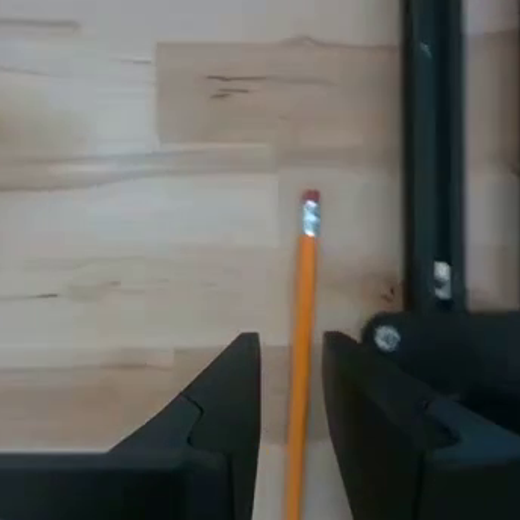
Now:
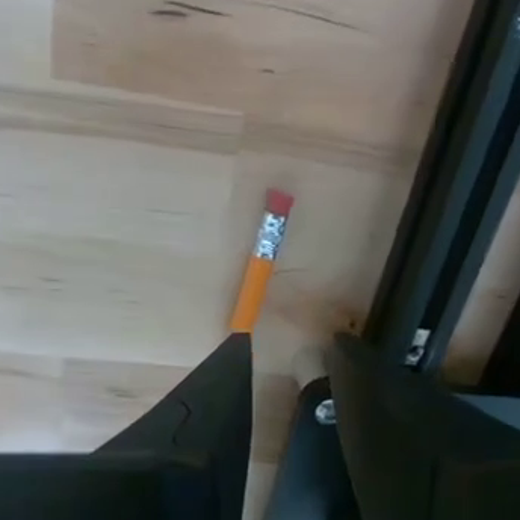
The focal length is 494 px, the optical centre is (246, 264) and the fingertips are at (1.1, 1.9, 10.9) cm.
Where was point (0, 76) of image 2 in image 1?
[127, 147]
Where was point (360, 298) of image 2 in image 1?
[392, 269]
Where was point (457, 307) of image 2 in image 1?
[459, 260]
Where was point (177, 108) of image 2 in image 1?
[233, 148]
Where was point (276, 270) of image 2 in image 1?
[322, 251]
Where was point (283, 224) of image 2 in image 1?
[318, 208]
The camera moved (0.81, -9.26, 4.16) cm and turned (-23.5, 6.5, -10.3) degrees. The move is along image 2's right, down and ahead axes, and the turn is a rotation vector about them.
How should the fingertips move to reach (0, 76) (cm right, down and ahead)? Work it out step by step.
Match in image 1: (127, 147)
Lens distortion: small
Corrected for the turn = (127, 147) rotated by (23.5, -6.5, 10.3) degrees = (81, -149)
Parallax in y = -149 - 76 = -225 px
Pixels from centre = -149 - 264 = -413 px
Depth = (focal length * move down - pixels from centre * move ahead) / parallax = (494 * (-9.26) - (-413) * 4.16) / (-225) = (-4574.44 - (-1718.08)) / (-225) = -2856.36 / (-225) = 12.7 cm
Right of the camera = (x - centre x) * depth / focal length = (0 - 246) * 12.7 / 494 = -6.3 cm
Down from the camera = (y - centre y) * depth / focal length = (76 - 264) * 12.7 / 494 = -4.8 cm
Offset = (right, down, depth) - fingertips = (-6.3, -4.8, 12.7) - (1.1, 1.9, 10.9) = (-7.4, -6.7, 1.8) cm
Would the fingertips close on that exact spot? no
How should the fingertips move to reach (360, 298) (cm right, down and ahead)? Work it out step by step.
Match in image 1: (392, 269)
Lens distortion: small
Corrected for the turn = (392, 269) rotated by (23.5, -6.5, 10.3) degrees = (356, 82)
Parallax in y = 82 - 298 = -216 px
Pixels from centre = 82 - 264 = -182 px
Depth = (focal length * move down - pixels from centre * move ahead) / parallax = (494 * (-9.26) - (-182) * 4.16) / (-216) = (-4574.44 - (-757.12)) / (-216) = -3817.32 / (-216) = 17.7 cm
Right of the camera = (x - centre x) * depth / focal length = (360 - 246) * 17.7 / 494 = 4.1 cm
Down from the camera = (y - centre y) * depth / focal length = (298 - 264) * 17.7 / 494 = 1.2 cm
Offset = (right, down, depth) - fingertips = (4.1, 1.2, 17.7) - (1.1, 1.9, 10.9) = (3.0, -0.7, 6.8) cm
Would the fingertips close on that exact spot? no
